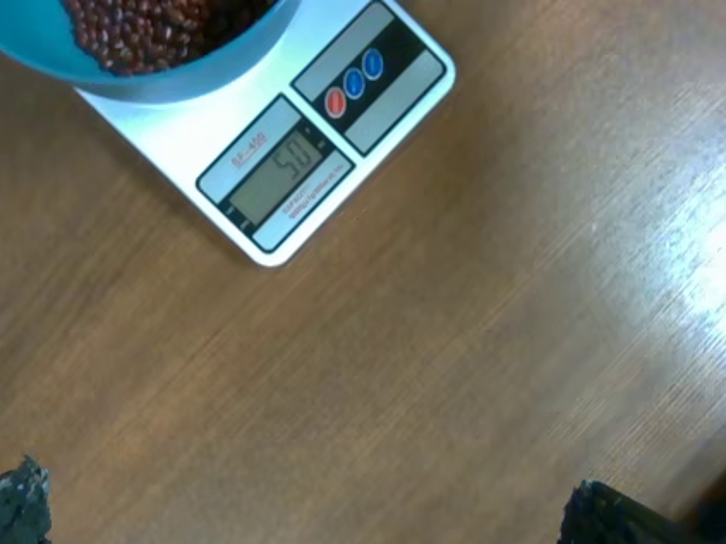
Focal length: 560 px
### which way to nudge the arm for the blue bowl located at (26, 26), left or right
Left.

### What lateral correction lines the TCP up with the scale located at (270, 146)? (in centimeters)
Something like 2.4 centimeters left.

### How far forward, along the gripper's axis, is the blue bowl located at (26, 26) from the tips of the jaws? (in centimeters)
21.4 centimeters along the approach axis.

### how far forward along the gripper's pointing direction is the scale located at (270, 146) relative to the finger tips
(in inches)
9.2 inches along the approach axis.

